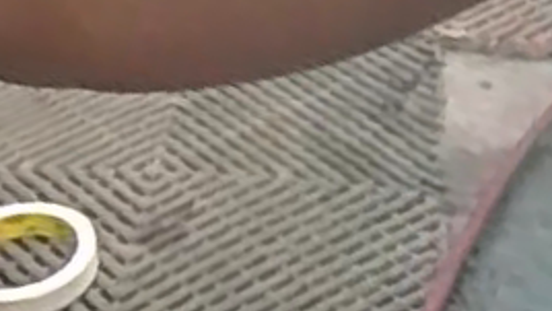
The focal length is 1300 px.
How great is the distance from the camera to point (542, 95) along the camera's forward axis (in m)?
1.017

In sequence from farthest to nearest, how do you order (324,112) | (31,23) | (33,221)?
(324,112) → (33,221) → (31,23)

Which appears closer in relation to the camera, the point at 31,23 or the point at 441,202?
the point at 31,23

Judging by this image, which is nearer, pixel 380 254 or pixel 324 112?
pixel 380 254

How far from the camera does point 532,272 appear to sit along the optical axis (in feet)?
2.786

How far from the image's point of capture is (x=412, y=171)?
0.927 metres

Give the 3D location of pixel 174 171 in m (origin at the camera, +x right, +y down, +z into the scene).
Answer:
(-0.071, 0.011, 0.906)

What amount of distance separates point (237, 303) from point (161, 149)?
16.7 cm

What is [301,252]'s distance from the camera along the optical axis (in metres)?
0.847

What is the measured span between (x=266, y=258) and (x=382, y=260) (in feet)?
0.245

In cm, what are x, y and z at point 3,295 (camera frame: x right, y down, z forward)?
(-16.2, 8.3, 77.9)

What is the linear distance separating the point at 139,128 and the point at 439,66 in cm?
25.3

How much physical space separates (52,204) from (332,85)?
0.257 m

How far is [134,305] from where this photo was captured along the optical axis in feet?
2.615

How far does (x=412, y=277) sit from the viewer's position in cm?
83.2

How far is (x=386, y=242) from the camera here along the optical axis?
860 millimetres

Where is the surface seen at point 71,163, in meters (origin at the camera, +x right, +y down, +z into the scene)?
(-0.141, 0.006, 0.902)

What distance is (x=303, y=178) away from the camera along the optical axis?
0.911 m

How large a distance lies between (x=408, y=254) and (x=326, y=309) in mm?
81

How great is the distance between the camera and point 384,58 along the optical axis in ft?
3.372

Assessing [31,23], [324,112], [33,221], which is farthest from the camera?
[324,112]

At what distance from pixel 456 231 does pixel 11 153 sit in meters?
0.313

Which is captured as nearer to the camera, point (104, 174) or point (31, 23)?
point (31, 23)
